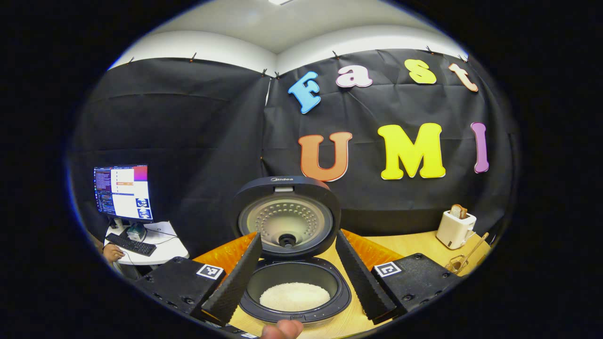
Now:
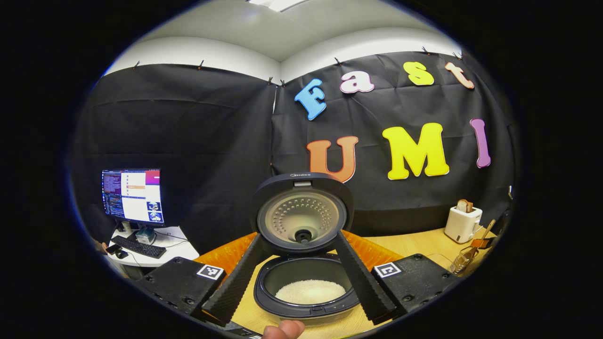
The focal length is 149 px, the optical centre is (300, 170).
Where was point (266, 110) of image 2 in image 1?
[259, 103]
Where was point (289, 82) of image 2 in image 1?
[283, 74]
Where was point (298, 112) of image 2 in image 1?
[291, 105]
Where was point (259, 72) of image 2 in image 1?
[254, 64]
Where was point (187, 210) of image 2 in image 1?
[176, 205]
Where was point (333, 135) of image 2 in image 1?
[326, 130]
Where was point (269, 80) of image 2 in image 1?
[263, 72]
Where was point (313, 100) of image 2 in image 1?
[307, 93]
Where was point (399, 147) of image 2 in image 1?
[395, 145]
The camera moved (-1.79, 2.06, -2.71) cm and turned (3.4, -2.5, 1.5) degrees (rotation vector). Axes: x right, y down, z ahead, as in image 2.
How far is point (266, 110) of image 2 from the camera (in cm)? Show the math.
In image 1: (259, 103)
Lens distortion: too large to triangulate
Depth by eye ≈ 99.3 cm
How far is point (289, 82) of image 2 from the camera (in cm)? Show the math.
In image 1: (283, 74)
Lens distortion: too large to triangulate
Depth by eye ≈ 98.2 cm
